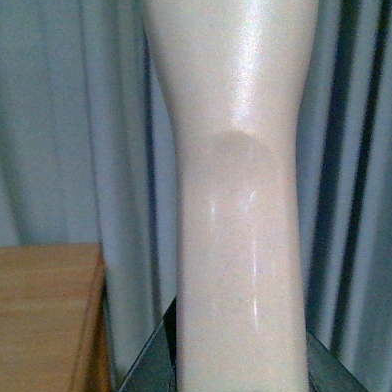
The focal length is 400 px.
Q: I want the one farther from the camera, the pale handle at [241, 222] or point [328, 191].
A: point [328, 191]
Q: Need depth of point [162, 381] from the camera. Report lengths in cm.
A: 6.8 cm
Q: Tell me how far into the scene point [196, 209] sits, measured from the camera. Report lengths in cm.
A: 7.6 cm
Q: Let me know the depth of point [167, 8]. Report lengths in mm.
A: 87 mm
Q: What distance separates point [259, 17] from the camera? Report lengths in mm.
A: 82 mm
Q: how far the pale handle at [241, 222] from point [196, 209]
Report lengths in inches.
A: 0.4 in
